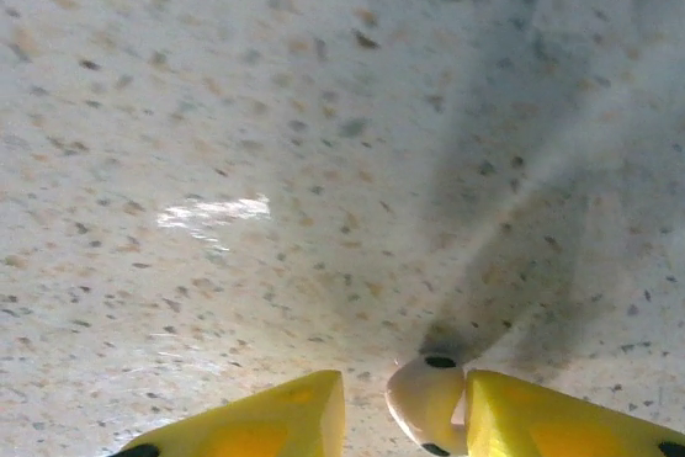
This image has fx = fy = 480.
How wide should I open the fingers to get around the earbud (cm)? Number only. 1.4
